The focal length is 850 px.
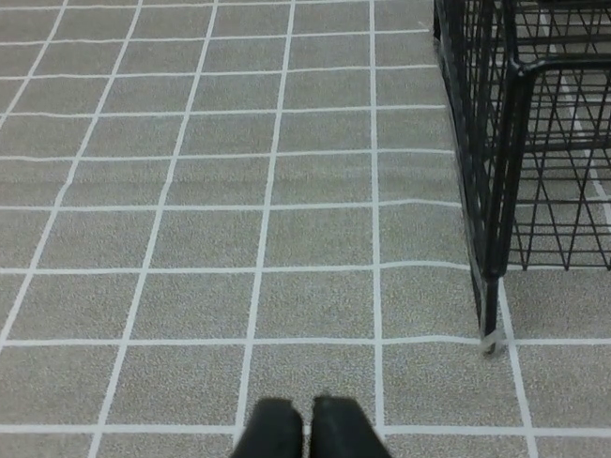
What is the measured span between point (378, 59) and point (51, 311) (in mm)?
235

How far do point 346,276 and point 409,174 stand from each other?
7.3 cm

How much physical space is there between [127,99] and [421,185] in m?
0.173

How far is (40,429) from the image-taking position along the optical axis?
0.959 feet

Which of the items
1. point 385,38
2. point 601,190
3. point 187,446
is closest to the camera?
point 187,446

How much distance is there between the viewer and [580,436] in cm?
27.9

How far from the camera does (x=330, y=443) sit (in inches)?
3.86

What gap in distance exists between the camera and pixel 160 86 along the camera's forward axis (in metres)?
0.466

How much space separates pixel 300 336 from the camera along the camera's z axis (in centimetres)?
32.0

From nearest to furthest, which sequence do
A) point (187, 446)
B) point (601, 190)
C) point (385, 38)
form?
point (187, 446)
point (601, 190)
point (385, 38)

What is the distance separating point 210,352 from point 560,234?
0.484ft

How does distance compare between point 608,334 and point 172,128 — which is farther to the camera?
point 172,128

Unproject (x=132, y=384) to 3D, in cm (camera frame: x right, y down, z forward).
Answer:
(-6.3, 5.7, 30.6)

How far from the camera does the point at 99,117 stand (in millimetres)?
447

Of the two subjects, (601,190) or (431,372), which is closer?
(431,372)

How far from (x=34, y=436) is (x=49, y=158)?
6.79 inches

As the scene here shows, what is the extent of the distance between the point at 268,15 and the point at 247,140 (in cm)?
13.1

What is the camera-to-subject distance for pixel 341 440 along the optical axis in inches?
3.88

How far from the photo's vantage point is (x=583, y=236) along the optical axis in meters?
0.347

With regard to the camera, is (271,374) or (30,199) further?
(30,199)

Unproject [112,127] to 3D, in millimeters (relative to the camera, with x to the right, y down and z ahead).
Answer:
(-100, -53, 438)

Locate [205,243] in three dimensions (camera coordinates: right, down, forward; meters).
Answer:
(-0.043, 0.006, 0.364)

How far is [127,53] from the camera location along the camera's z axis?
495mm
